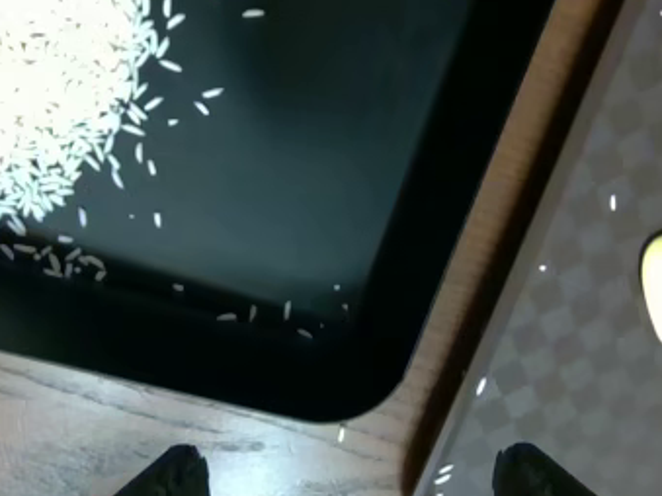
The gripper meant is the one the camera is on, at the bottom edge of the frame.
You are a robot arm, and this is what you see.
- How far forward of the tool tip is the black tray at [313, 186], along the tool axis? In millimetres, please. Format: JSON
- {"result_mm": 131}
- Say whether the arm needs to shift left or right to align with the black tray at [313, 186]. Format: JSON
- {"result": "left"}
